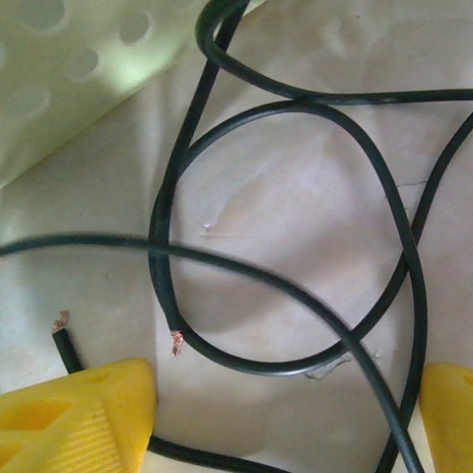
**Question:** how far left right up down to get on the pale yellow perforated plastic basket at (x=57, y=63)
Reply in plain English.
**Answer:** To aim the arm at the pale yellow perforated plastic basket, jog it 4.9 cm left and 7.0 cm up.

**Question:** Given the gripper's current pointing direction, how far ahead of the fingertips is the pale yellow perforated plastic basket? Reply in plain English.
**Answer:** Looking down the gripper's axis, the fingertips are behind the pale yellow perforated plastic basket by 2.0 cm.

